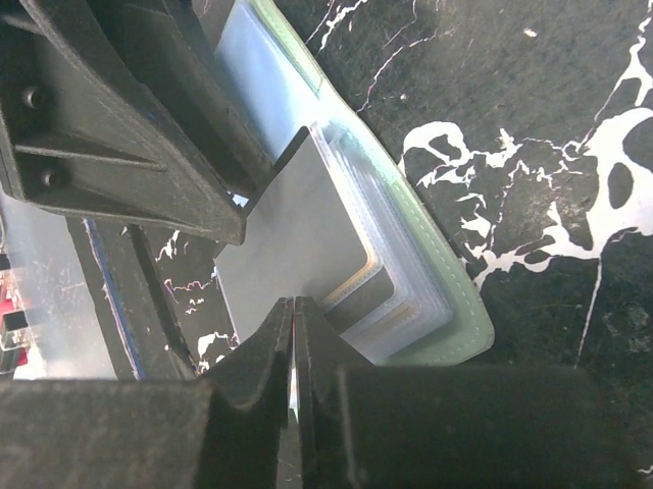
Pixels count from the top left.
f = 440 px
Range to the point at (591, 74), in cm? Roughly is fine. Somewhere near 11 cm.
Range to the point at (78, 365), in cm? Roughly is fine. Somewhere near 48 cm.
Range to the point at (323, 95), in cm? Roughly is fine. Somewhere near 16 cm.
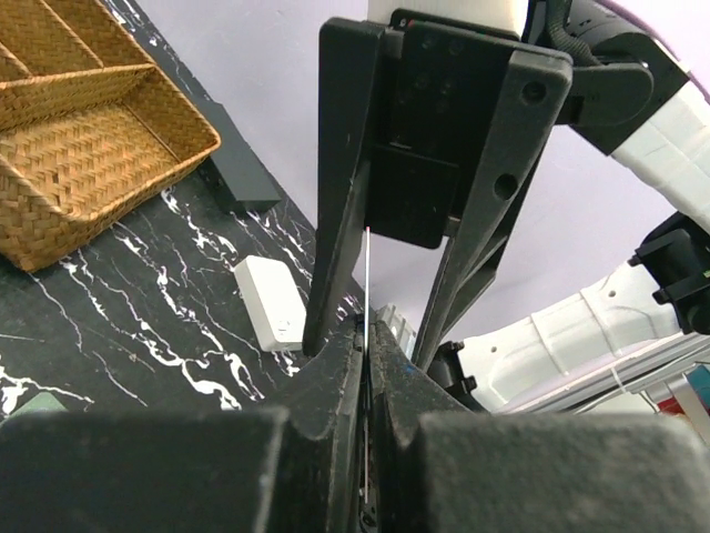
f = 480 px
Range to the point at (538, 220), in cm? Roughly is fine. Somewhere near 70 cm.
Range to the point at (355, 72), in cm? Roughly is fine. Somewhere near 17 cm.
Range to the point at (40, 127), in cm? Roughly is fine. Somewhere near 41 cm.
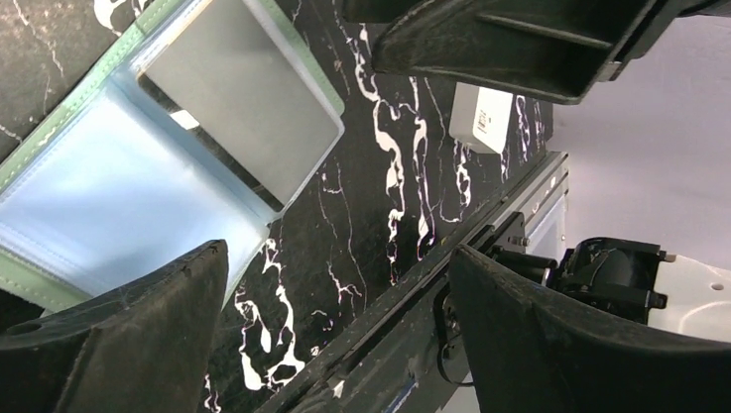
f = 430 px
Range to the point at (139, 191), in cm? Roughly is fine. Somewhere near 16 cm.
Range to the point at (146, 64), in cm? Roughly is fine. Somewhere near 15 cm.
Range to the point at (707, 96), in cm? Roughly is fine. Somewhere near 51 cm.
